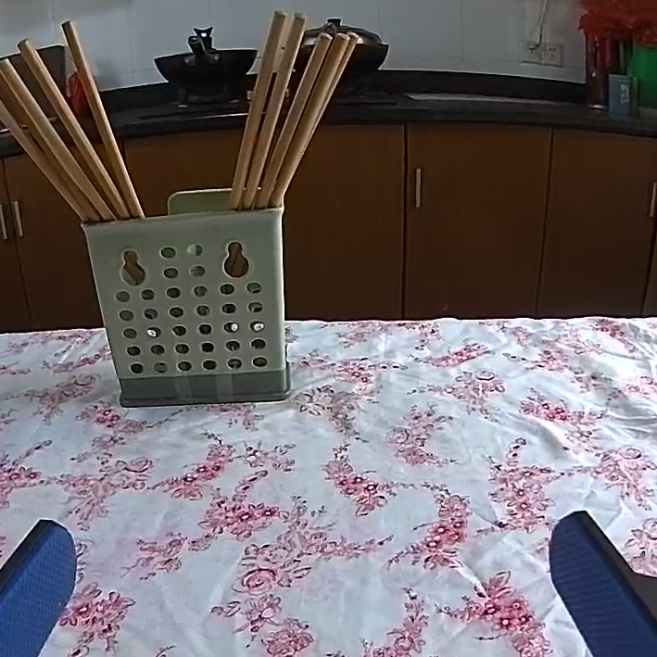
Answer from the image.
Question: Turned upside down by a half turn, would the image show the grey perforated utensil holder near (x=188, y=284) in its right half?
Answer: Yes.

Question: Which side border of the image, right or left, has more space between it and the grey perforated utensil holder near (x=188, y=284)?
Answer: Right.

